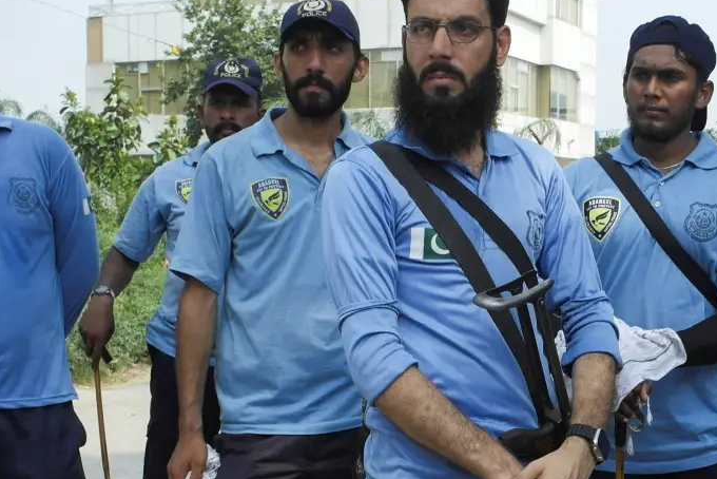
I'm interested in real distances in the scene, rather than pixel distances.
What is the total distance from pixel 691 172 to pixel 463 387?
1.54m

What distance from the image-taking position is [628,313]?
3.73m

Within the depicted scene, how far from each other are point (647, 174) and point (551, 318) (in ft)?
4.20

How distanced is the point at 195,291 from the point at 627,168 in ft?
4.77

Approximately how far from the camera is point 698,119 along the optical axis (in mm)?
3999

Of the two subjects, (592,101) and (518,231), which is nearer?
(518,231)

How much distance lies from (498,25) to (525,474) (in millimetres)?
1070

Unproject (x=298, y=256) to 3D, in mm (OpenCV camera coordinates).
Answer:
(-190, 55, 3843)

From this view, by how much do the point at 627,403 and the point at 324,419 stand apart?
99 centimetres

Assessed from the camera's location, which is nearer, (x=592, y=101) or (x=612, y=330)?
(x=612, y=330)

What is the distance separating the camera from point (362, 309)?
2.62 meters

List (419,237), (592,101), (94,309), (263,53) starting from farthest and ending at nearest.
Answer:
(592,101) > (263,53) > (94,309) > (419,237)

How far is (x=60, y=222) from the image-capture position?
3.97 m

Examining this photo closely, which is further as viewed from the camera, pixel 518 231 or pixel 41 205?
pixel 41 205

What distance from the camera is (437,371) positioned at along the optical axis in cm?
266

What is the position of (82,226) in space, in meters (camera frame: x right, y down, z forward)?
(-0.92, -0.04, 4.03)

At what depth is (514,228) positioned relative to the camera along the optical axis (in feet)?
9.16

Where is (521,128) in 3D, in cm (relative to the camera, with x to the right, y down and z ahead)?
(488, -333, 3606)

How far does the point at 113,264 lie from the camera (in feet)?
17.8

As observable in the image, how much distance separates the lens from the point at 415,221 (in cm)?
270

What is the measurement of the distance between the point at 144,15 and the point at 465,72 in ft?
117

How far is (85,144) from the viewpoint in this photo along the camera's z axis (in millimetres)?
14393

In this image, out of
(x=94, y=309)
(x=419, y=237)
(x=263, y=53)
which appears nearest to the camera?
(x=419, y=237)
